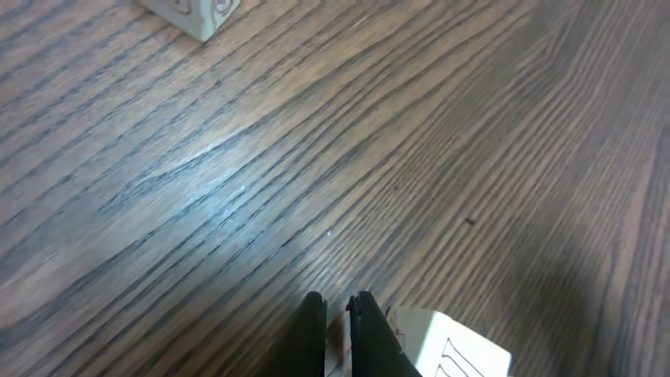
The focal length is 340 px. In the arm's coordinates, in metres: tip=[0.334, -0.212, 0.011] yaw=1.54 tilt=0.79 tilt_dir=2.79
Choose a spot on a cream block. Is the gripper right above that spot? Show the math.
Cream block: pixel (460, 355)
Spot straight below the gripper: (313, 306)
Error right in the image ~ 0.033 m
Error up in the image ~ -0.012 m
Image right, in the arm's axes = (cos(yaw), sin(yaw)) = (cos(1.54), sin(1.54)) = (0.031, 1.000)
Image up, in the arm's axes = (-sin(yaw), cos(yaw)) = (-1.000, 0.031)
Move = error right * image right + error up * image up = 0.033 * (0.031, 1.000) + (-0.012) * (-1.000, 0.031) = (0.013, 0.033) m
New position = tip + move = (0.334, -0.212) + (0.013, 0.033) = (0.347, -0.179) m
Length of the move = sqrt(0.013**2 + 0.033**2) = 0.035 m
Lined up (within 0.02 m)? 0.035 >= 0.02, so no
